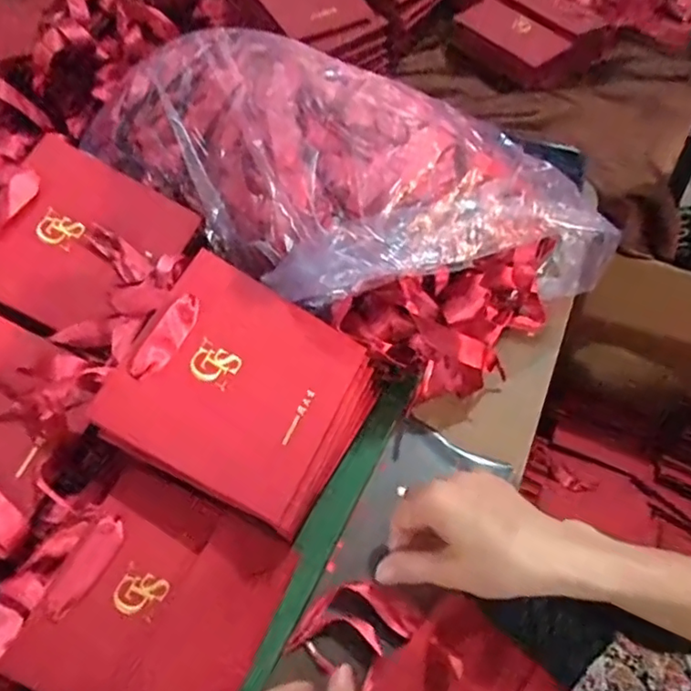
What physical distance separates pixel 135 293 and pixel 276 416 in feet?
0.46

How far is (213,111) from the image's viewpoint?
0.50m

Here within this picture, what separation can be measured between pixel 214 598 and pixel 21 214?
32.3 cm

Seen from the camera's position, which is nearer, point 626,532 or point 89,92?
point 89,92

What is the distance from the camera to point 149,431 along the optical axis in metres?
0.37

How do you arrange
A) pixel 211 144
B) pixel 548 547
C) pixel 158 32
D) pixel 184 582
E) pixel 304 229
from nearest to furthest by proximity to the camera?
pixel 548 547
pixel 184 582
pixel 304 229
pixel 211 144
pixel 158 32

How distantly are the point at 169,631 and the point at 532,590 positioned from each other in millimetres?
230

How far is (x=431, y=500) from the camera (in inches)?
14.97

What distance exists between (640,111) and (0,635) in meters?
0.79

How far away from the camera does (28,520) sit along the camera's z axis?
1.263 ft

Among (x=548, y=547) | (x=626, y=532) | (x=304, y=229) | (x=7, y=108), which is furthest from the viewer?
(x=626, y=532)

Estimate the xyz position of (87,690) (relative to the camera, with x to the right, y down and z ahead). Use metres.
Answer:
(-0.153, 0.206, 0.352)

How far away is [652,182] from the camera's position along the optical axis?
625 millimetres

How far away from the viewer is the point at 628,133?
71.3cm

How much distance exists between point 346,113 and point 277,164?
2.68 inches

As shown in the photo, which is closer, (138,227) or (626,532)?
(138,227)

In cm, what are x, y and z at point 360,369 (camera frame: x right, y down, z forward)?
(1.1, 1.8, 44.2)

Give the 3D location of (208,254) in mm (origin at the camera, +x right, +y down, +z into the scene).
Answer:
(-97, -64, 418)

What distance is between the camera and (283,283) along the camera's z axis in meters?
0.44

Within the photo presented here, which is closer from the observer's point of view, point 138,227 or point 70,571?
point 70,571

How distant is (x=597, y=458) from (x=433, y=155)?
53.8 cm

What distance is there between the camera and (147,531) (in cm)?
39.4

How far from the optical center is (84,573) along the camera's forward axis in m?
0.37
